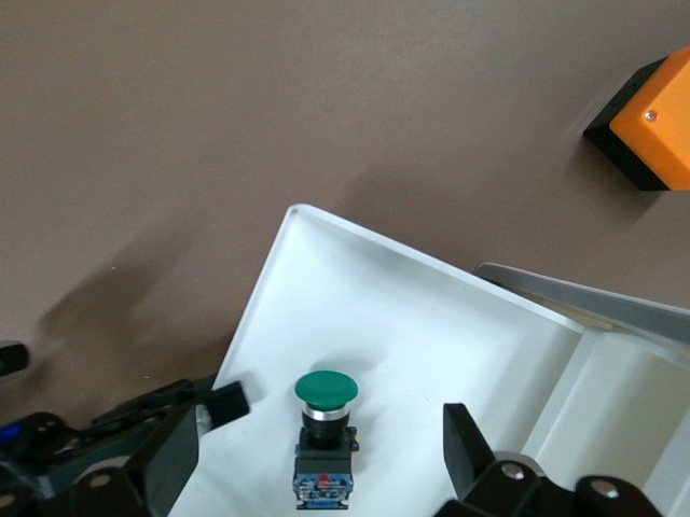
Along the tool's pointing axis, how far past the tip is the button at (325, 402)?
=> 7.4cm
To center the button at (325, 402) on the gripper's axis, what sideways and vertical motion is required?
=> left: 0.2cm; down: 3.1cm
